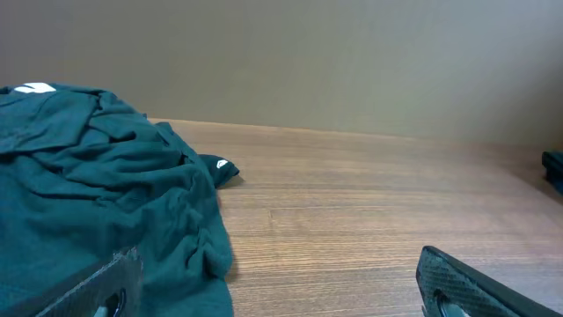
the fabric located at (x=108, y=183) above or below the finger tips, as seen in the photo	Above
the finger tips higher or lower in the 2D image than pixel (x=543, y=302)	Higher
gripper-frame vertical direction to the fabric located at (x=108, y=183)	Down
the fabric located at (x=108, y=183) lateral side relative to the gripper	Left
